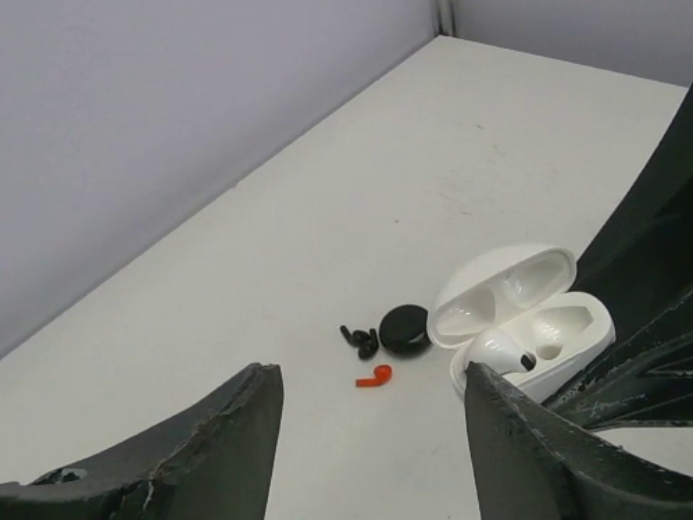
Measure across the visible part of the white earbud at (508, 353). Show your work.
Physical size ≈ 1.8 cm
Opposite edges: (468, 347), (534, 357)
Size in pixels = √((534 − 468)² + (357 − 347)²) = 67 px
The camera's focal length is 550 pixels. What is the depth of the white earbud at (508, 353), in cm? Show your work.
Distance = focal length × physical size / size in pixels = 550 × 1.8 / 67 = 14.8 cm
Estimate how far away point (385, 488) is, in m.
0.397
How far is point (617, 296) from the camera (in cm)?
16.7
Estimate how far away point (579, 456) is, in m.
0.083
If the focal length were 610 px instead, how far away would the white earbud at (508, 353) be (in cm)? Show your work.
Distance = focal length × physical size / size in pixels = 610 × 1.8 / 67 = 16.4 cm
